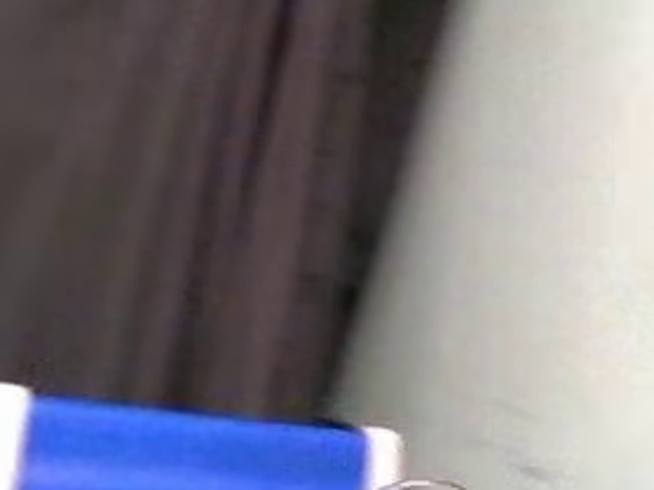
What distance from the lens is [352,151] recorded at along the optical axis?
105.6cm

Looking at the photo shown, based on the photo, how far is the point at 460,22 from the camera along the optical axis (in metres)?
1.419

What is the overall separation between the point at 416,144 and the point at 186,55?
41.8 centimetres

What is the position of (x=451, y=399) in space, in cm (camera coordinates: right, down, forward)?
(17.0, 21.0, 125.8)

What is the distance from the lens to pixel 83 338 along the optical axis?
47.18 inches

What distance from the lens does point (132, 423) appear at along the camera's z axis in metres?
0.609

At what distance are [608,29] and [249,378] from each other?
1.961ft

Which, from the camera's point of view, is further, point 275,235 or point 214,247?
point 214,247

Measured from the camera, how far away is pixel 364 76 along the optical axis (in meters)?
1.061

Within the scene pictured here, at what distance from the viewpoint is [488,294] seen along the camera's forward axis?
4.031 ft

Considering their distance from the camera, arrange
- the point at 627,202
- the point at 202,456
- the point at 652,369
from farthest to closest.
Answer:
the point at 627,202
the point at 652,369
the point at 202,456

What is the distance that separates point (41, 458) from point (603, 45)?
829 mm

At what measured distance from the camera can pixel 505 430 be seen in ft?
3.761

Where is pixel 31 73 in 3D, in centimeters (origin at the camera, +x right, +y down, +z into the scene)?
(-38.5, -22.4, 121.6)

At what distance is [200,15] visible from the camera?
124.0 cm

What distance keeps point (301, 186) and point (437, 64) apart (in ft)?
1.776

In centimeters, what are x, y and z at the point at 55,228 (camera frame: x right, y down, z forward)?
(-35.2, -2.2, 121.4)

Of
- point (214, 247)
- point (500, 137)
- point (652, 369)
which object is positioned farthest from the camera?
point (500, 137)

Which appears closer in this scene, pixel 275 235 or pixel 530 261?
pixel 275 235

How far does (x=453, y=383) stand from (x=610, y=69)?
0.468 meters

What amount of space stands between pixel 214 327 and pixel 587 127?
50.5cm

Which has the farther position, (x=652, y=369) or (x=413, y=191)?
(x=413, y=191)

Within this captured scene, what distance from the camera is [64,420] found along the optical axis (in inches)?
23.18
